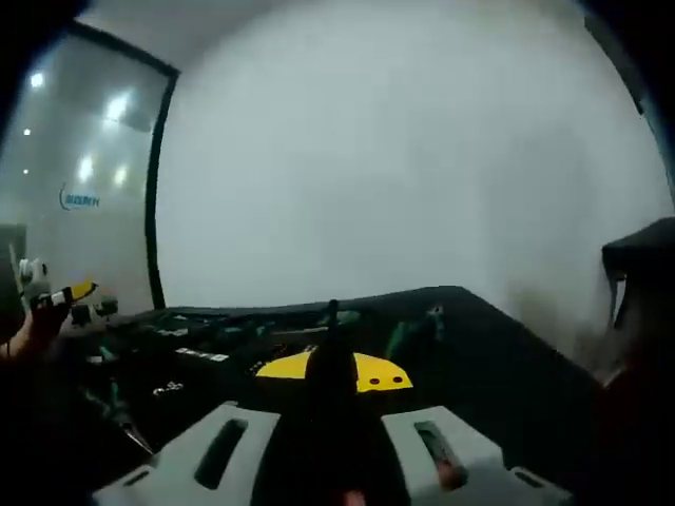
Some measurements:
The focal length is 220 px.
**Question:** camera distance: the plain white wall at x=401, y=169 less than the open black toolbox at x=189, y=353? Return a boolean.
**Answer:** False

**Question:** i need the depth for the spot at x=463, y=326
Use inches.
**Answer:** 9.9

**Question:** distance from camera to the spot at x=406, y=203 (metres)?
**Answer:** 0.567

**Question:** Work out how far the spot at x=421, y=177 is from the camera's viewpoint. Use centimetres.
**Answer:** 55.1

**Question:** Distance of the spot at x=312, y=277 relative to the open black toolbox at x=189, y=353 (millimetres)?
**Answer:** 446

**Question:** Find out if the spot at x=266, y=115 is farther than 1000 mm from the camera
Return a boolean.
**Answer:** False

